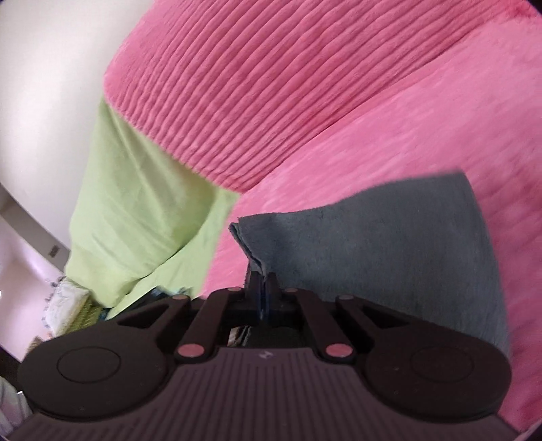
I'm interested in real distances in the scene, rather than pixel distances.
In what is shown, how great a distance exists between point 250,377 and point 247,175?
18.36 inches

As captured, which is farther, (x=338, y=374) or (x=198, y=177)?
(x=198, y=177)

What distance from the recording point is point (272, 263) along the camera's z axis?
0.146 meters

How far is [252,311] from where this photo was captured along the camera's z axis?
0.310ft

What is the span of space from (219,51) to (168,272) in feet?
2.083

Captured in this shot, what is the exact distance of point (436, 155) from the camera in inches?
7.83

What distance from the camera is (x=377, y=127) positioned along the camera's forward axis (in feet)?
0.975

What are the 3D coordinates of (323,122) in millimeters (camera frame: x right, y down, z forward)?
(78, -166, 380)

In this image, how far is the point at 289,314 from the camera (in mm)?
95

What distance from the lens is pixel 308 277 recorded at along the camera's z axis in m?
0.143

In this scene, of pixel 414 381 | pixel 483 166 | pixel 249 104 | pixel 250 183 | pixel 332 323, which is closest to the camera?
pixel 414 381

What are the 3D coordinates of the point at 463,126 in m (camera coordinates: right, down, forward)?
(0.189, -0.100, 0.188)

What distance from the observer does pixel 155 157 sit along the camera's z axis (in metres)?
0.540

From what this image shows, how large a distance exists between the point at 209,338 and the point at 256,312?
0.034m

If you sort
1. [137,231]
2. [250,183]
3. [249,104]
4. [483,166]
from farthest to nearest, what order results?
[137,231], [250,183], [249,104], [483,166]

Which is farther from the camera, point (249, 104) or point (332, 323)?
point (249, 104)

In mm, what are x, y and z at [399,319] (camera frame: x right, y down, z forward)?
(41, 31, 72)

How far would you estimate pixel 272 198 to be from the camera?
15.68 inches

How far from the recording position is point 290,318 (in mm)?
95

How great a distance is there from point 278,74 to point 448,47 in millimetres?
274

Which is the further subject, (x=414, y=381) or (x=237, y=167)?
(x=237, y=167)

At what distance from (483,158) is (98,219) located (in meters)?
1.026

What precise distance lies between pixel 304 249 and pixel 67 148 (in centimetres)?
127.4
